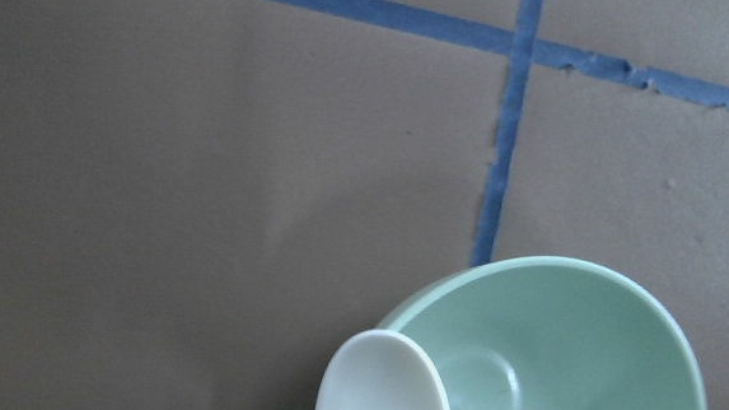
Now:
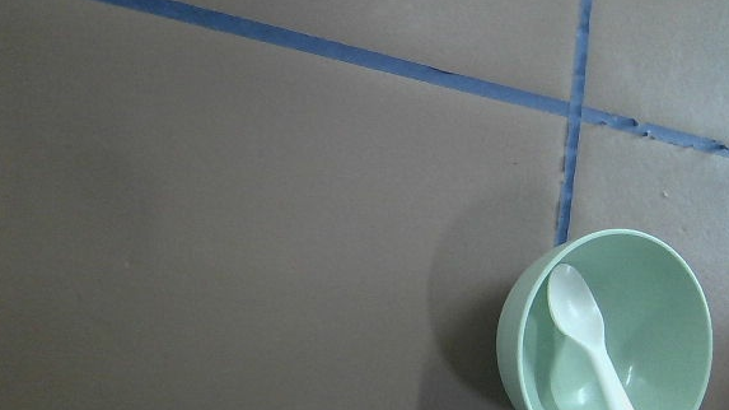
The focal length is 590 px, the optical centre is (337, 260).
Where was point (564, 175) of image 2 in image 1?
[494, 151]
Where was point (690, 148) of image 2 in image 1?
[721, 109]
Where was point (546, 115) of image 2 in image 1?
[468, 52]
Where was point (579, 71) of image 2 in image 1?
out of view
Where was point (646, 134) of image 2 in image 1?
[646, 85]
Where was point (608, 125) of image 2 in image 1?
[580, 70]
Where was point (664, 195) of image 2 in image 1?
[669, 186]
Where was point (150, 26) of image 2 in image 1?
out of view
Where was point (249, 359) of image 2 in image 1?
out of view
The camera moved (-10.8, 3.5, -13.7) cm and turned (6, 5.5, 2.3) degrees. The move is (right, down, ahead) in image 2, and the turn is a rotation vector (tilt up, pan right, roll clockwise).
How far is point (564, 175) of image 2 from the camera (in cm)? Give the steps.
Same point in image 1: (494, 151)
Lens distortion: small
Without the rotation = (494, 151) rotated by (-6, -5.5, -2.3) degrees = (430, 211)
Disparity in x = 430 - 564 = -134 px
Pixels from centre = 430 - 337 = 93 px
Depth = (focal length * move right - pixels from centre * move ahead) / disparity = (590 * (-10.8) - 93 * (-13.7)) / (-134) = (-6372 - (-1274.1)) / (-134) = -5097.9 / (-134) = 38.0 cm
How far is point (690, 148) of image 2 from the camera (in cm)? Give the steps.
Same point in image 1: (721, 109)
Lens distortion: small
Without the rotation = (721, 109) rotated by (-6, -5.5, -2.3) degrees = (633, 167)
Disparity in x = 633 - 690 = -57 px
Pixels from centre = 633 - 337 = 296 px
Depth = (focal length * move right - pixels from centre * move ahead) / disparity = (590 * (-10.8) - 296 * (-13.7)) / (-57) = (-6372 - (-4055.2)) / (-57) = -2316.8 / (-57) = 40.6 cm
